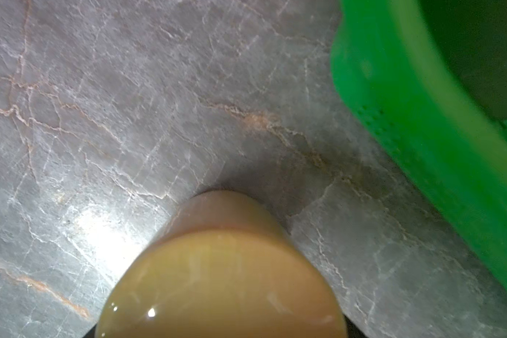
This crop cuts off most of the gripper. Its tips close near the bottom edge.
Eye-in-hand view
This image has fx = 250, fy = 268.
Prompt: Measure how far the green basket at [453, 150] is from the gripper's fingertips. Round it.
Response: 9 centimeters.

